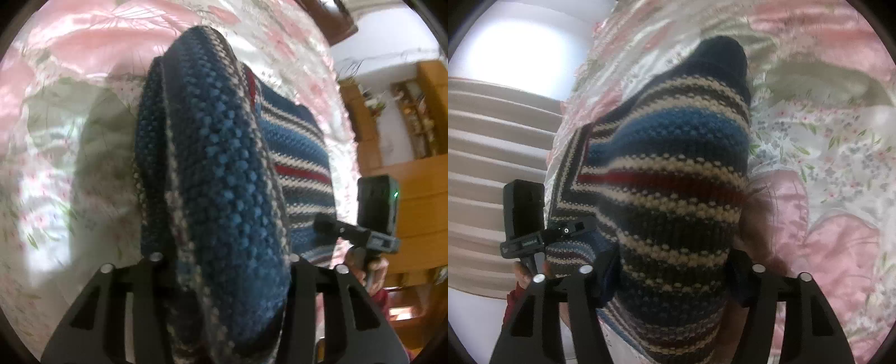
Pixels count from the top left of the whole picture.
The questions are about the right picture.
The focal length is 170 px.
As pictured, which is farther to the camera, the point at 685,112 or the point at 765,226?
the point at 765,226

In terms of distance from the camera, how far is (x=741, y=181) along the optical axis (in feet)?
0.28

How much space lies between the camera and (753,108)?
0.413 feet

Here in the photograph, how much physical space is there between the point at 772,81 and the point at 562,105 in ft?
2.74

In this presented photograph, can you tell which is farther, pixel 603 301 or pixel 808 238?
pixel 808 238

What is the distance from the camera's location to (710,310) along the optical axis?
7.7cm

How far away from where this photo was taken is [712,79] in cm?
8.1

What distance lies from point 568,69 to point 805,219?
1.65m

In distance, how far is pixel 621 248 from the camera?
85 millimetres

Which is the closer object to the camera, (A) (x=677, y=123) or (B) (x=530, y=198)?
(A) (x=677, y=123)

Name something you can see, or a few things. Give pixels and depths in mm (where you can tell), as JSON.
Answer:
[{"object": "beige curtain", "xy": [490, 168]}, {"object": "bed", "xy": [826, 154]}, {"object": "sweater", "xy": [672, 168], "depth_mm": 75}]

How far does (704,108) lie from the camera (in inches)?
3.04

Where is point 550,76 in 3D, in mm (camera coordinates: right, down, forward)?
(-927, -878, 847)

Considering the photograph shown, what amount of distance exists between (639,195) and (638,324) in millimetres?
75

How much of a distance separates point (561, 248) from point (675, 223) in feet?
0.57

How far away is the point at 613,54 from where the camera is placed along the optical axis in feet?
1.23

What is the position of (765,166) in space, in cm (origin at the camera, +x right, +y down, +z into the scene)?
(7.0, -1.8, 11.4)

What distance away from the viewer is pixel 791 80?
9.8cm
